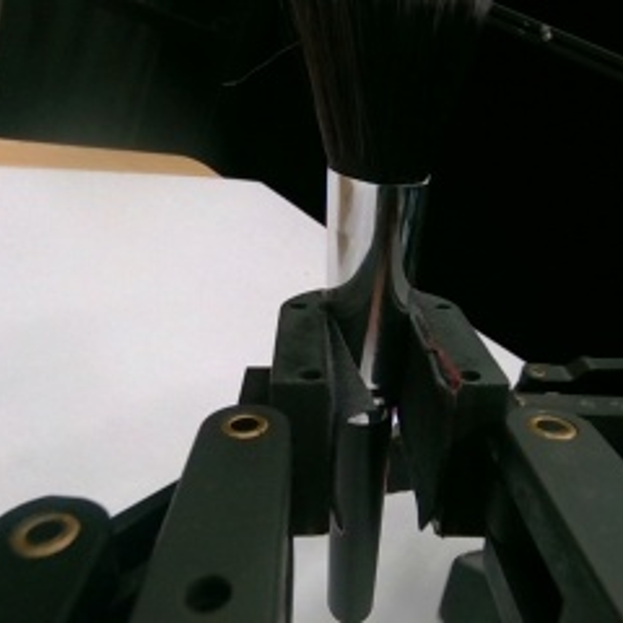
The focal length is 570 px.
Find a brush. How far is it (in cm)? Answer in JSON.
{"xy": [388, 48], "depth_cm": 6.8}
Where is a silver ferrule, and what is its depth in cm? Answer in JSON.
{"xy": [375, 211], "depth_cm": 8.3}
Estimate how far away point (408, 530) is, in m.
0.266
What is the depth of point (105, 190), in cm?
43.9
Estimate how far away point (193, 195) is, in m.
0.516
